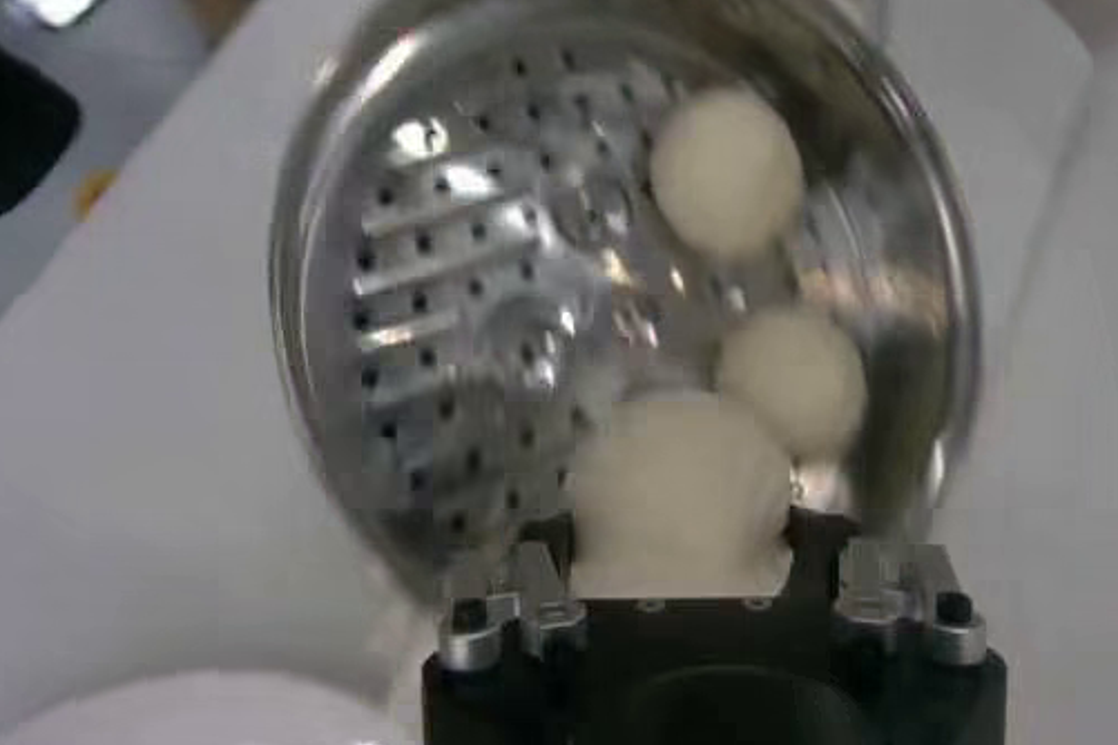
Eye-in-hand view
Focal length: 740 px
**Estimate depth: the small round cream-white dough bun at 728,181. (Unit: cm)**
33.1 cm

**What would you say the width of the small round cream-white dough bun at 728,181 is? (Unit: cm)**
6.8 cm

